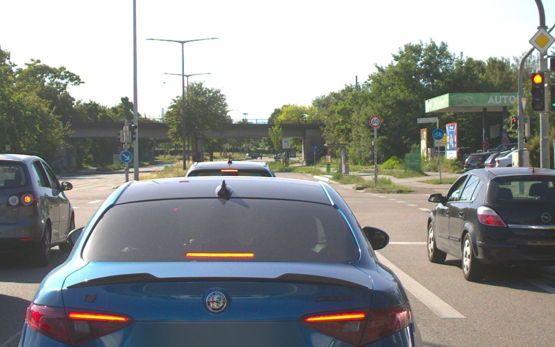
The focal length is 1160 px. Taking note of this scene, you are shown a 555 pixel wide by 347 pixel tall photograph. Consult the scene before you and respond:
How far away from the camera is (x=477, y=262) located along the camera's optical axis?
14583 mm

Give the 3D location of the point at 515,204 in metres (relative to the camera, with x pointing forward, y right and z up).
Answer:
(14.13, 2.89, -0.37)

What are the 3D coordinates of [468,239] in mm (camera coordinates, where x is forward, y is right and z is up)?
(15109, 2484, -848)

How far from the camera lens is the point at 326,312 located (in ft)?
14.8

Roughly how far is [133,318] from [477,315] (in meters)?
7.47

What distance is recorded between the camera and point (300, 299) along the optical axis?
4581 mm

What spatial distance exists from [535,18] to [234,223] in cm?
2063

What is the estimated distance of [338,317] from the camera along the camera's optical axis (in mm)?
4612

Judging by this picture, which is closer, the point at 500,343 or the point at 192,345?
the point at 192,345

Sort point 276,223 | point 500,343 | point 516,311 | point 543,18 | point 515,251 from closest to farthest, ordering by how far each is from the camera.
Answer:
point 276,223
point 500,343
point 516,311
point 515,251
point 543,18

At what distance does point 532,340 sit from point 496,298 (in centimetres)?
311

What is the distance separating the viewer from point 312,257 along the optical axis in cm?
508

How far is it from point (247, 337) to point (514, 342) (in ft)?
19.0

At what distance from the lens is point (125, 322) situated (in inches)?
181

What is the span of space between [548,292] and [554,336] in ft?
11.8

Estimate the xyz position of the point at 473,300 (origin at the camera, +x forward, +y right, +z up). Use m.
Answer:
(12.86, 2.17, -1.39)

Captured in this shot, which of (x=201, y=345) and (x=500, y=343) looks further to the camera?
(x=500, y=343)

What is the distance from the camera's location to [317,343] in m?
4.65

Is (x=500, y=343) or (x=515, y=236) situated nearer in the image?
(x=500, y=343)

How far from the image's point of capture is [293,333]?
4569 mm

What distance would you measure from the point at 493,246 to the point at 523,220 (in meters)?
0.52

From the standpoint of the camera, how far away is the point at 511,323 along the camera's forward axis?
1105 centimetres

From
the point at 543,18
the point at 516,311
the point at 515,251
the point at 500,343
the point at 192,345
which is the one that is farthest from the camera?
the point at 543,18
